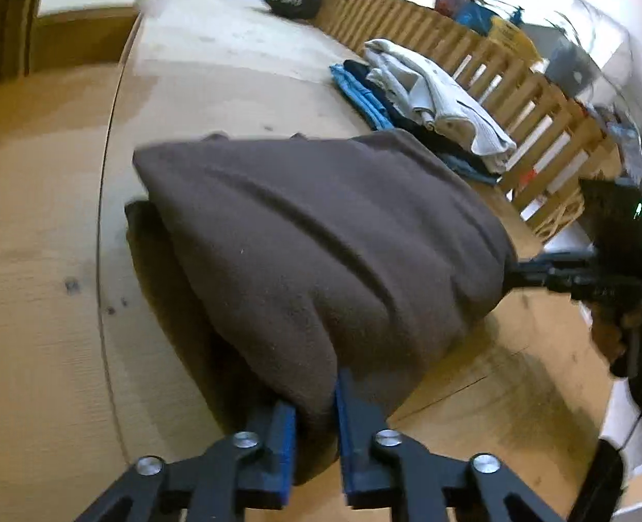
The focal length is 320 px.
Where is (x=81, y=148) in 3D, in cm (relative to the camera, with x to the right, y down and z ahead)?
(-19.2, -9.7, 19.2)

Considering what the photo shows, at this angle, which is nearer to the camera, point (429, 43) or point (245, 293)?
point (245, 293)

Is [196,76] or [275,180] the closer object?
[275,180]

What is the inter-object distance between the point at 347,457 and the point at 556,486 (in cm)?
31.8

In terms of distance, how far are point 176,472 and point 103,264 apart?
0.14 metres

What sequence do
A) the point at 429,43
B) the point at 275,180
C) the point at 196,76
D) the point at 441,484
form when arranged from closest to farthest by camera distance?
the point at 441,484, the point at 275,180, the point at 196,76, the point at 429,43

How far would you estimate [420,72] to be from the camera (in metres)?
0.40

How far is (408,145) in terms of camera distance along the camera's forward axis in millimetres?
236

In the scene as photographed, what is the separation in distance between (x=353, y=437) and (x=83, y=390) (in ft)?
0.43

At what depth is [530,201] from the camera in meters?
0.52

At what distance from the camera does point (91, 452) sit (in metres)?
0.10

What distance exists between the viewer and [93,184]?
7.10 inches

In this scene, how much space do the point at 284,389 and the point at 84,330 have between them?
11.7 centimetres

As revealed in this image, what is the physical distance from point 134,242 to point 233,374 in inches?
3.96

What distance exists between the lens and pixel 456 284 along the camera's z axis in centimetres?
17.3

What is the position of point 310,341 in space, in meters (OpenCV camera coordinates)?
(-0.004, 0.027, 0.107)

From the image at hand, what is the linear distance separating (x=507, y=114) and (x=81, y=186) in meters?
0.67

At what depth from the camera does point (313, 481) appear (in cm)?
13.0

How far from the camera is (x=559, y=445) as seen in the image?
22.5 centimetres

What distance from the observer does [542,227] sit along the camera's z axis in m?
0.53

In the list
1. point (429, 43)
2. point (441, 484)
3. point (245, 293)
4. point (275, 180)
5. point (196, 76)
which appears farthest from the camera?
point (429, 43)

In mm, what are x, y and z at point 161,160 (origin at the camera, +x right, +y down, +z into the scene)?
(-82, -54, 145)

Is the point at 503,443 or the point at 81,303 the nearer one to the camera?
the point at 81,303
